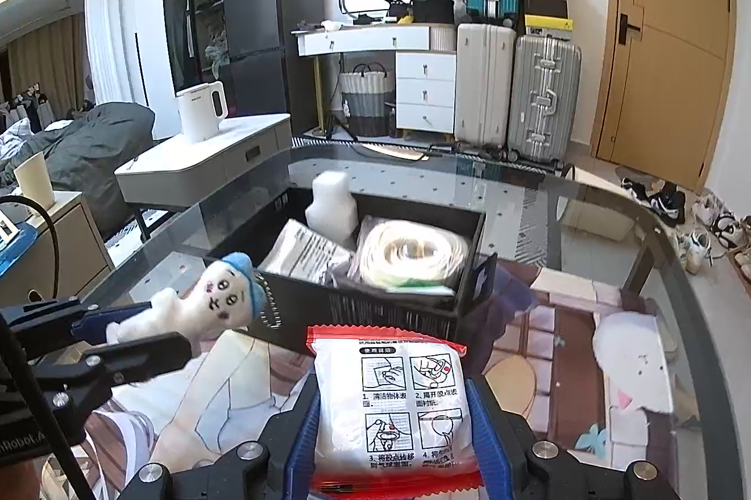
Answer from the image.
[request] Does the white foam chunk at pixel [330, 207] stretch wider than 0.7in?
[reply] Yes.
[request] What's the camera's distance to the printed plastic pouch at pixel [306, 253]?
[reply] Approximately 25.8cm.
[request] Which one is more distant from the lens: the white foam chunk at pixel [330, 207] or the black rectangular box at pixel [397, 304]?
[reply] The white foam chunk, by depth.
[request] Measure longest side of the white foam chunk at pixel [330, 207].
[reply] I'd say 5.6cm.
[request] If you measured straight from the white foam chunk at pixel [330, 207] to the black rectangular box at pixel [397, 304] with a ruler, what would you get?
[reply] Best guess: 12.5cm.
